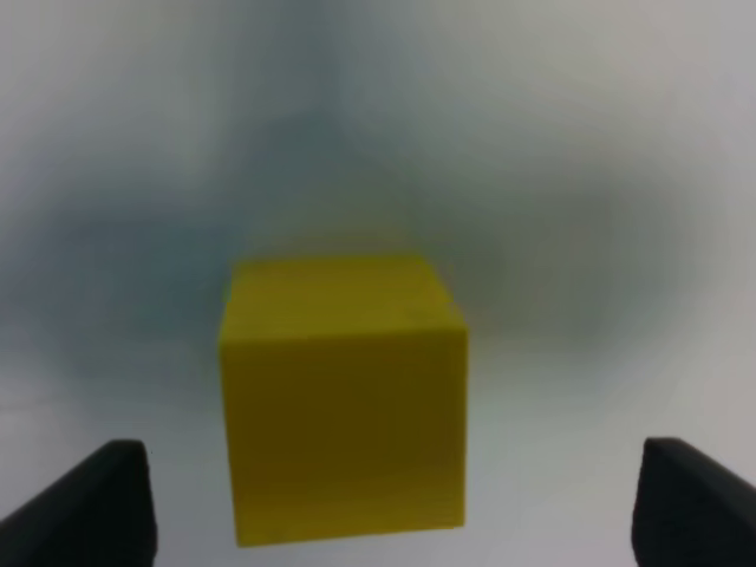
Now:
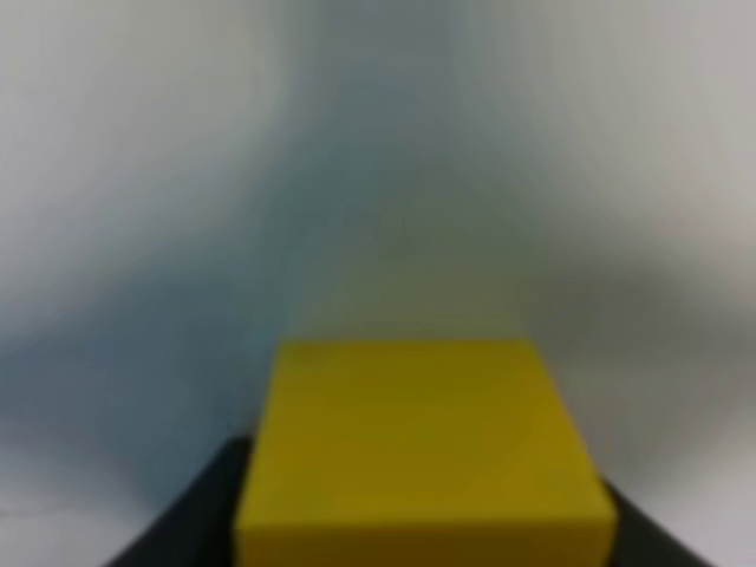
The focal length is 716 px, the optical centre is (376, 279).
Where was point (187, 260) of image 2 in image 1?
[174, 194]
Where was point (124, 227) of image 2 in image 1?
[131, 170]
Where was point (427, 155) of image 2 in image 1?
[338, 117]
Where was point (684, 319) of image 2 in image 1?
[519, 233]
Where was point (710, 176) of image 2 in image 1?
[525, 131]
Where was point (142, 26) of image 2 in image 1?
[146, 31]
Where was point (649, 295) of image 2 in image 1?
[493, 216]
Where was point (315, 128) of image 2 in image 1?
[262, 99]
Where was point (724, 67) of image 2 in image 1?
[526, 58]
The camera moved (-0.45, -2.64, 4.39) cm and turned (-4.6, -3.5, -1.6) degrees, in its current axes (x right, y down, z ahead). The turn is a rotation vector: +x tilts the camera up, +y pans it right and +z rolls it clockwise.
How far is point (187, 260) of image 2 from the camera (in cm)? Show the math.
Match in image 1: (174, 194)
Lens distortion: small
With the camera's turn undone = (174, 194) rotated by (4.6, 3.5, 1.6) degrees = (221, 132)
Parallax in y = 132 - 260 = -128 px
Pixels from centre = 132 - 279 = -147 px
Depth = (focal length × move down - pixels from centre × move ahead) / parallax = (716 × (-2.64) - (-147) × 4.39) / (-128) = (-1890.24 - (-645.33)) / (-128) = -1244.91 / (-128) = 9.7 cm
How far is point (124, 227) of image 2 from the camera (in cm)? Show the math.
Match in image 1: (131, 170)
Lens distortion: small
With the camera's turn undone = (131, 170) rotated by (4.6, 3.5, 1.6) degrees = (179, 107)
Parallax in y = 107 - 227 = -120 px
Pixels from centre = 107 - 279 = -172 px
Depth = (focal length × move down - pixels from centre × move ahead) / parallax = (716 × (-2.64) - (-172) × 4.39) / (-120) = (-1890.24 - (-755.08)) / (-120) = -1135.16 / (-120) = 9.5 cm
